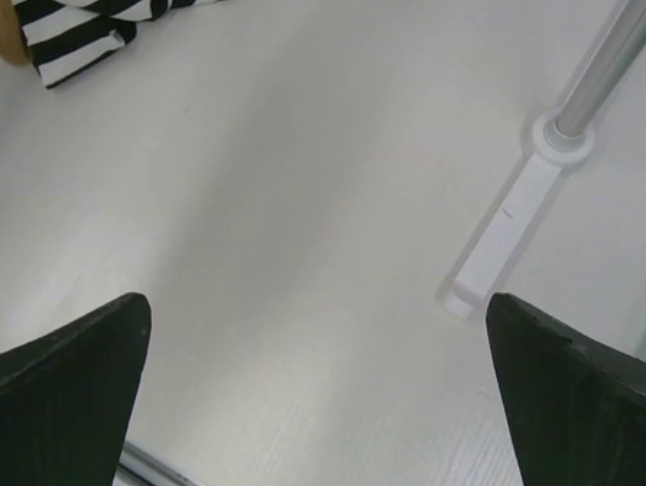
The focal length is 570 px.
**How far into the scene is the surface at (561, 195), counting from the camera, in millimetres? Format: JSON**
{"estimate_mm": 505}

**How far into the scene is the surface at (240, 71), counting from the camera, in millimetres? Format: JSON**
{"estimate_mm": 552}

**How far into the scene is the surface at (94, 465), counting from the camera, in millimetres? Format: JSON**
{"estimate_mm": 116}

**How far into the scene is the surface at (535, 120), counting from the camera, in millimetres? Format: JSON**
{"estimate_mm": 524}

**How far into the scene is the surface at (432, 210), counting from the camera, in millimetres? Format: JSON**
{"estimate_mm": 508}

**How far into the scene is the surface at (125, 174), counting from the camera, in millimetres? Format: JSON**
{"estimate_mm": 533}

